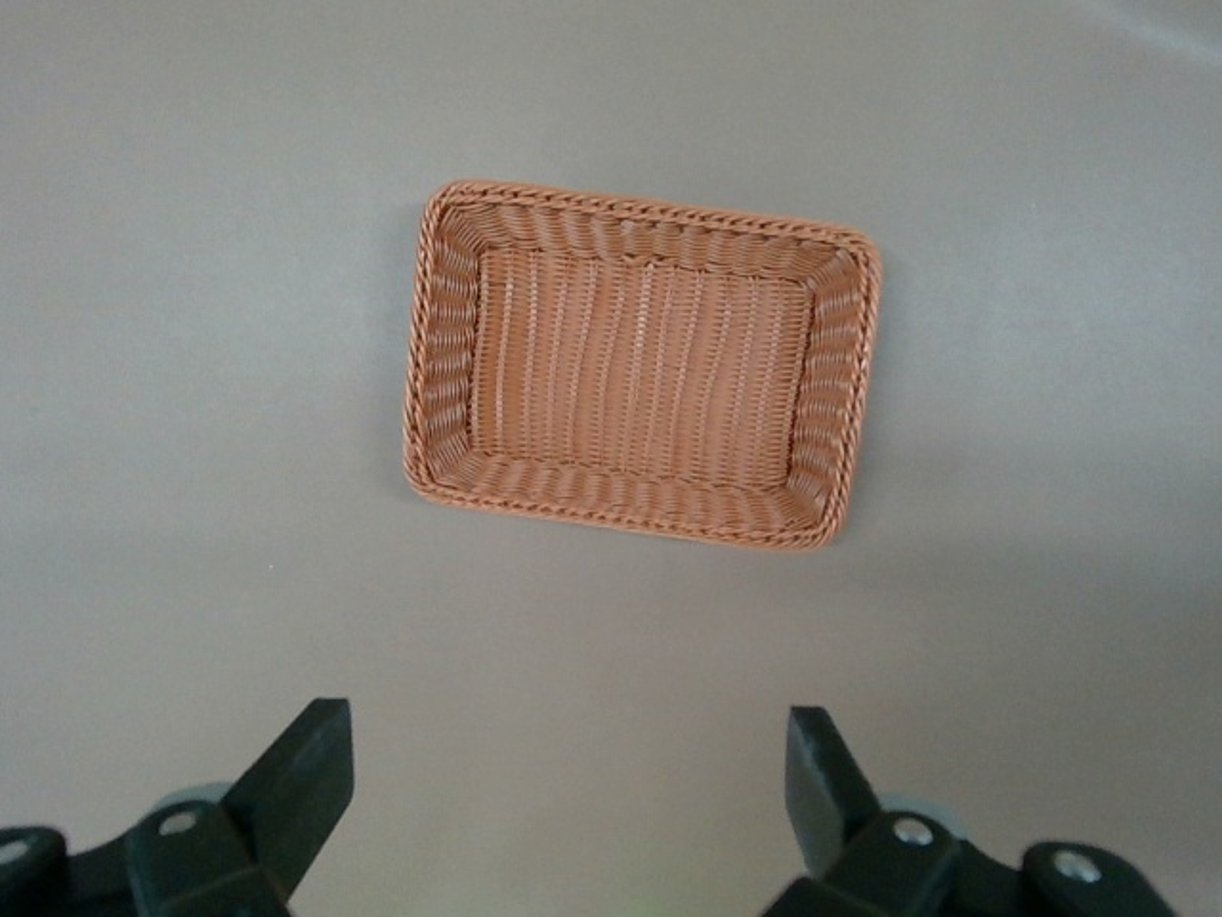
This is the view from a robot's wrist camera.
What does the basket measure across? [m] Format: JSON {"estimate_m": 0.343}
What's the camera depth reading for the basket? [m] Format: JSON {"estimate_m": 0.616}
